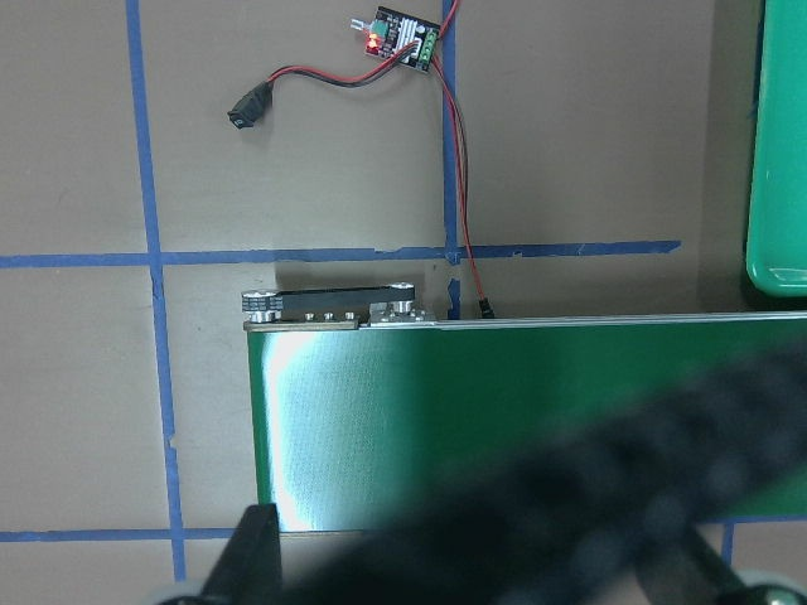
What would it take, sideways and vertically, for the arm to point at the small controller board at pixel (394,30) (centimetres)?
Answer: That's 2.5cm to the left and 23.1cm up.
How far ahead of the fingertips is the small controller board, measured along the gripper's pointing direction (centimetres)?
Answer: It's 31.0cm.
